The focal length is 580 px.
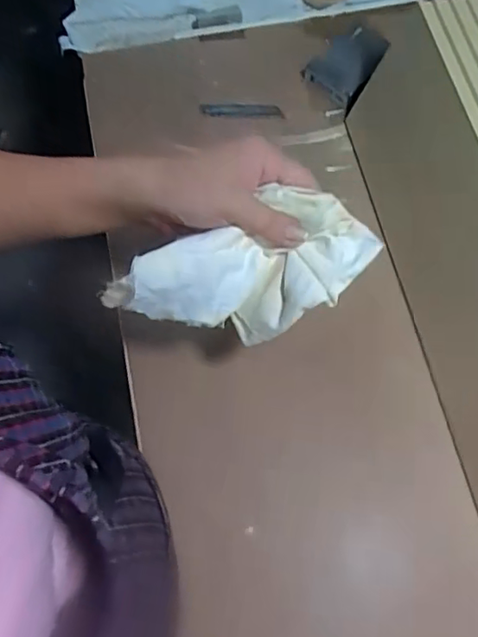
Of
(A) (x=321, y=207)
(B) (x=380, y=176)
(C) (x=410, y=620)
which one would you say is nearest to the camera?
(A) (x=321, y=207)

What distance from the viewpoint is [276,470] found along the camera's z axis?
20.83 inches

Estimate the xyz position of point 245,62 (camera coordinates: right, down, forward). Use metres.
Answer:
(0.009, -0.330, 0.750)

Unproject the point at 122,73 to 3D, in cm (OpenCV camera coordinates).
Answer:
(-15.1, -32.0, 77.1)

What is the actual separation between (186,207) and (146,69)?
433mm

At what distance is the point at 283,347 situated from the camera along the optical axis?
1.763ft

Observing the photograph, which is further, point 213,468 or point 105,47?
point 105,47

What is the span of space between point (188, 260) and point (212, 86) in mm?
396

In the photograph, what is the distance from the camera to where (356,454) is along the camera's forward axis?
0.514m

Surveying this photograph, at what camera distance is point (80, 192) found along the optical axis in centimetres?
41.8

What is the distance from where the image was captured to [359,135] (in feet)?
2.129

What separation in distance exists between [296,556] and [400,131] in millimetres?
434

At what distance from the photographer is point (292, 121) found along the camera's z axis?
699 millimetres

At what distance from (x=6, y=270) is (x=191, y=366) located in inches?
9.64

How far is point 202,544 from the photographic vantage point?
1.767 feet

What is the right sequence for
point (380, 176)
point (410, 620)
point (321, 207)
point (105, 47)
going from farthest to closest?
point (105, 47), point (380, 176), point (410, 620), point (321, 207)

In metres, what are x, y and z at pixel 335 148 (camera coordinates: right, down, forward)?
(0.114, -0.200, 0.678)

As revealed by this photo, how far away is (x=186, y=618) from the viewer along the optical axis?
52.7 cm

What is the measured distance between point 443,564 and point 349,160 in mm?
439

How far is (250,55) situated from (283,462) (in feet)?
1.721

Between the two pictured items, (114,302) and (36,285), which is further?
(36,285)

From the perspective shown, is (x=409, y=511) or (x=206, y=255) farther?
(x=409, y=511)

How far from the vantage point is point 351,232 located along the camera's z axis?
409 mm
